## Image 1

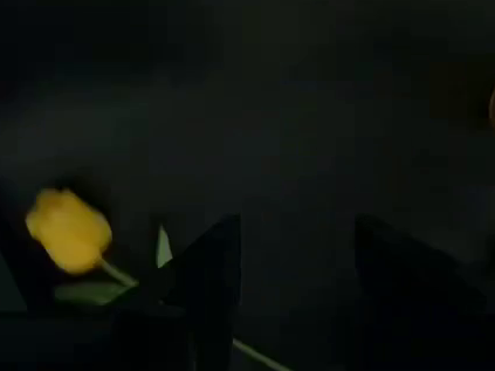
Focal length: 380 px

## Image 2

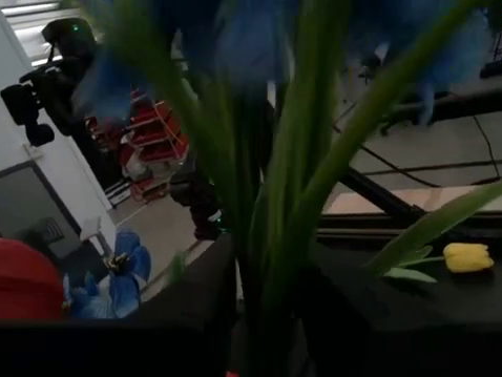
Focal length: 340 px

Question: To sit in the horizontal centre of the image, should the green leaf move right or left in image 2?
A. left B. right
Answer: A.

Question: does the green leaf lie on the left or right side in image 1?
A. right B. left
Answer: B.

